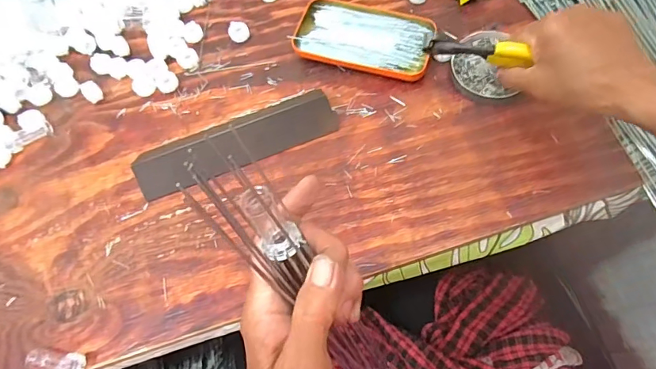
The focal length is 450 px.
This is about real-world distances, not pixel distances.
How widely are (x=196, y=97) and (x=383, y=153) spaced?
21.1 cm

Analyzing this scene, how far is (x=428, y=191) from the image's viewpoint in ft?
1.347

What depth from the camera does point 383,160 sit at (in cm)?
42.9

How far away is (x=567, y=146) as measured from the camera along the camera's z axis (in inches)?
16.07

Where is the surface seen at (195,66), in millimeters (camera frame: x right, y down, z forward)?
(-144, -131, 498)

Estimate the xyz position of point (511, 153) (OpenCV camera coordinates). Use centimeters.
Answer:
(17.6, -3.0, 41.3)

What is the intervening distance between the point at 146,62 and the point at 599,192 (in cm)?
48.1

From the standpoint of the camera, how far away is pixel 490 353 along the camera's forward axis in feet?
1.612

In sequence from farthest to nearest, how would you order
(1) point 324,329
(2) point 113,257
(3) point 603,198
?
(2) point 113,257 > (3) point 603,198 > (1) point 324,329

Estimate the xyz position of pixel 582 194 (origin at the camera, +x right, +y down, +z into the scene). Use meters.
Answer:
(0.234, 0.009, 0.392)

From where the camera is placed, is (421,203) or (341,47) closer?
(421,203)

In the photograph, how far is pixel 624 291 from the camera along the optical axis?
856 millimetres

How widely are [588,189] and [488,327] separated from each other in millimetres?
195

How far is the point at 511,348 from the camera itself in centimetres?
48.8

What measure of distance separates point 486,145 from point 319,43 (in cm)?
20.5

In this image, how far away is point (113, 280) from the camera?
424 mm

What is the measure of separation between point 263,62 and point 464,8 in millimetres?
237

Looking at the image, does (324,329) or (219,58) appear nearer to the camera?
(324,329)

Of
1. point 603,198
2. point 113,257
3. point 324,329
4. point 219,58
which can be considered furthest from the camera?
point 219,58

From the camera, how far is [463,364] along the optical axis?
475 mm

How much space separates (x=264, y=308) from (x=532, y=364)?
0.352 metres

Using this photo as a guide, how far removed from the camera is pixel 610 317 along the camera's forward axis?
0.941 m

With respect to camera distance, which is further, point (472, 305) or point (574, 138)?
point (472, 305)
